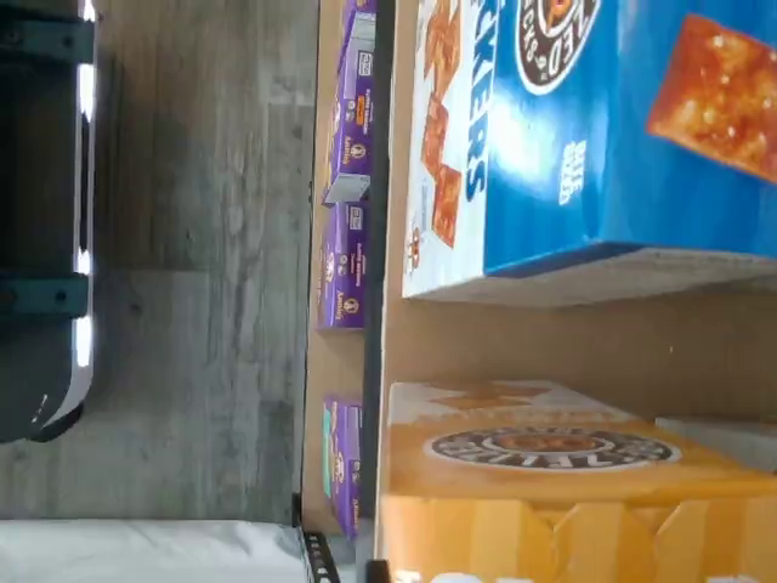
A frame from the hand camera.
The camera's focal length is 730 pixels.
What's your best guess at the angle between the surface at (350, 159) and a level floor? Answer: Roughly 5°
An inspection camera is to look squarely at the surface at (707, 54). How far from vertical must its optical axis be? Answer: Roughly 12°
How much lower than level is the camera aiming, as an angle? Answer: Roughly 79°
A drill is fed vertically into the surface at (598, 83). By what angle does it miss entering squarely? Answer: Roughly 89°
